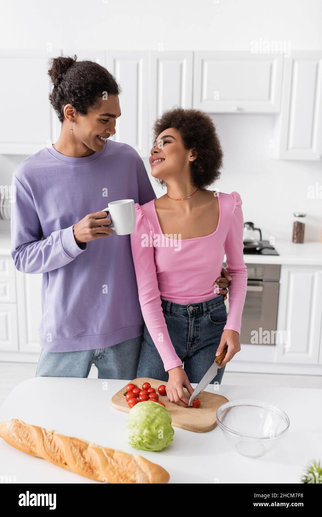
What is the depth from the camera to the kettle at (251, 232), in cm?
327.9
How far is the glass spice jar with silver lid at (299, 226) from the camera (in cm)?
334.4
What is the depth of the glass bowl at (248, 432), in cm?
107.5
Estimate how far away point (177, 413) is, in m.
1.175
